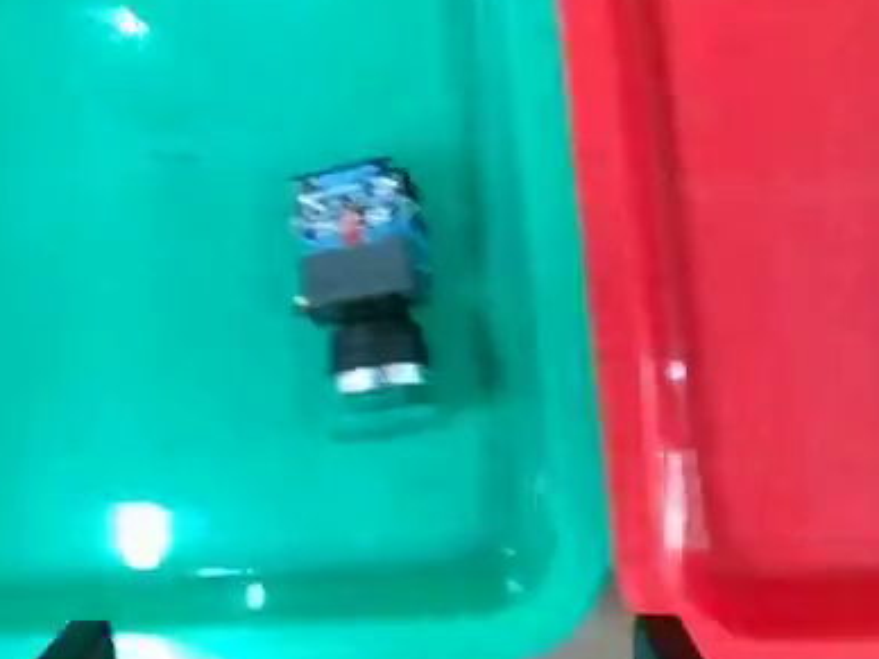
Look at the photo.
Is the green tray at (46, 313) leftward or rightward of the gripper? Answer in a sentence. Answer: Pretty sure it's left.
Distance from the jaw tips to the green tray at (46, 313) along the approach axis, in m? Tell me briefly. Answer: 0.148 m or so.
